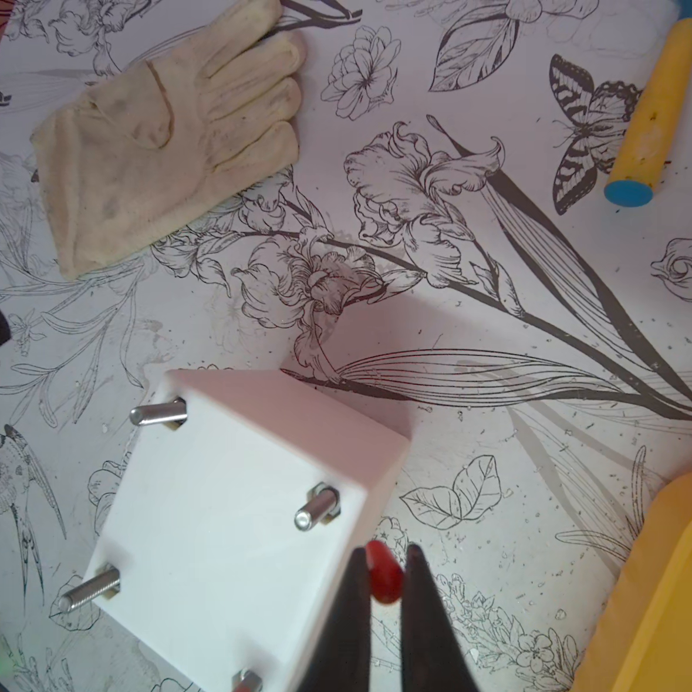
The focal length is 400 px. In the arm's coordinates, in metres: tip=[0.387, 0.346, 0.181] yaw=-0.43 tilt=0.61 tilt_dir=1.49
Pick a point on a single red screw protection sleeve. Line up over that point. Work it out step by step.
Single red screw protection sleeve: at (383, 574)
Going straight down, the gripper lands at: (446, 458)
Error right in the image ≈ 0.002 m
Error up in the image ≈ 0.004 m
Image right, in the arm's axes = (cos(yaw), sin(yaw)) = (cos(-0.43), sin(-0.43)) = (0.909, -0.417)
Image up, in the arm's axes = (-sin(yaw), cos(yaw)) = (0.417, 0.909)
Move = error right × image right + error up × image up = 0.002 × (0.909, -0.417) + 0.004 × (0.417, 0.909) = (0.003, 0.003) m
Target = tip + move = (0.387, 0.346) + (0.003, 0.003) = (0.390, 0.349) m
Length of the move = √(0.003² + 0.003²) = 0.004 m
Already lined up (within 0.02 m)? 0.004 < 0.02, so yes
